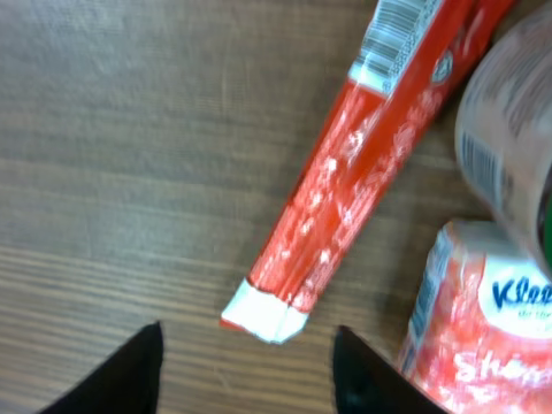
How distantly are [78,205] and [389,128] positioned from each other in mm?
128

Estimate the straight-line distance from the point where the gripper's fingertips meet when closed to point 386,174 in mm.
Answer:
65

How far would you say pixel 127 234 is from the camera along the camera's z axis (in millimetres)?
158

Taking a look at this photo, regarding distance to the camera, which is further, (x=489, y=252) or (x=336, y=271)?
(x=336, y=271)

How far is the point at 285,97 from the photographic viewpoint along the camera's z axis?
124mm

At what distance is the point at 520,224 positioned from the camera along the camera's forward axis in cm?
8.0

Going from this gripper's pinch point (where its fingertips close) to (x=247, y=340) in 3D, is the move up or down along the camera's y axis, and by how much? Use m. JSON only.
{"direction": "down", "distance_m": 0.028}

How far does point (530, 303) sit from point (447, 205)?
37 mm

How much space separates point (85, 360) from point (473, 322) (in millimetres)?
192

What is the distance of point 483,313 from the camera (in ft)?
0.383

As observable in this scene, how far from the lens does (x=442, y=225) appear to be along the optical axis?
0.135 metres

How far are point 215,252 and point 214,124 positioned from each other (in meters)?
0.054

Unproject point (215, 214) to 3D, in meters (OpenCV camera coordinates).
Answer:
(-0.024, 0.003, 0.147)

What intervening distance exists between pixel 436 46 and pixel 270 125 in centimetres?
5.4

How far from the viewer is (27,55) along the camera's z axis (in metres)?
0.131

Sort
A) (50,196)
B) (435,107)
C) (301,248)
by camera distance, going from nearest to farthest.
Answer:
(435,107)
(301,248)
(50,196)

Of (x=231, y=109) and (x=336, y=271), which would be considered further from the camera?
(x=336, y=271)

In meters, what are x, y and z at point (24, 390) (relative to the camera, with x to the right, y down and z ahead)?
(-0.160, 0.117, 0.223)

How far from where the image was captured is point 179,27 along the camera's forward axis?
0.119 m

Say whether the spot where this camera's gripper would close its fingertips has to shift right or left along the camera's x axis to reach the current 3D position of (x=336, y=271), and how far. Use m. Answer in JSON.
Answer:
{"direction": "right", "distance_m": 0.031}

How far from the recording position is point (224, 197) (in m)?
0.143

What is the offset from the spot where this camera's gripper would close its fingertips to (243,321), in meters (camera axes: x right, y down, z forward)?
(-0.006, 0.012, 0.058)

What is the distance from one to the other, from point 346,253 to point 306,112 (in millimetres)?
57

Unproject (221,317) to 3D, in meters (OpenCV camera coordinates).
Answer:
(-0.025, 0.051, 0.170)

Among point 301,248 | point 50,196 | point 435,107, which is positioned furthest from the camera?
point 50,196

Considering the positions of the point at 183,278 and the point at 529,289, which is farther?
the point at 183,278

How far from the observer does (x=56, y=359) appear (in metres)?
0.204
